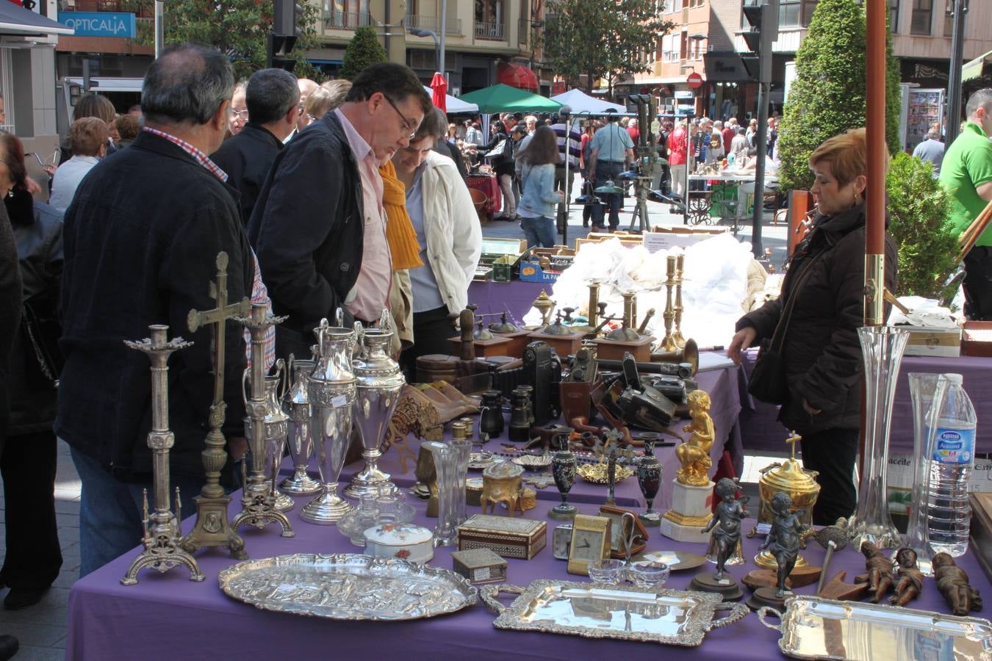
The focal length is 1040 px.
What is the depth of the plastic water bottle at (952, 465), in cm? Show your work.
Endpoints: (959, 374), (946, 553)
Real span: about 37.0 cm
Span in the image = sqrt((959 - 946)^2 + (553 - 374)^2) = 179 px
Distance from the camera = focal length * real span / span in the image = 1040 * 37.0 / 179 = 215.0 cm
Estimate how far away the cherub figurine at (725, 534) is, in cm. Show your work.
Endpoints: (735, 480), (718, 579)
Real span: about 19.2 cm
Span in the image = sqrt((735 - 718)^2 + (579 - 480)^2) = 100 px
Distance from the camera = focal length * real span / span in the image = 1040 * 19.2 / 100 = 199.7 cm
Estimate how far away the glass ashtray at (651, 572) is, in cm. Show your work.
Endpoints: (627, 574), (669, 574)
Real span: about 8.2 cm
Span in the image = 669 - 627 = 42 px
Distance from the camera = focal length * real span / span in the image = 1040 * 8.2 / 42 = 203.0 cm
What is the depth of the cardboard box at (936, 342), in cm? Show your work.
Endpoints: (906, 341), (961, 343)
Real span: about 23.2 cm
Span in the image = sqrt((961 - 906)^2 + (343 - 341)^2) = 55 px
Distance from the camera = focal length * real span / span in the image = 1040 * 23.2 / 55 = 438.7 cm
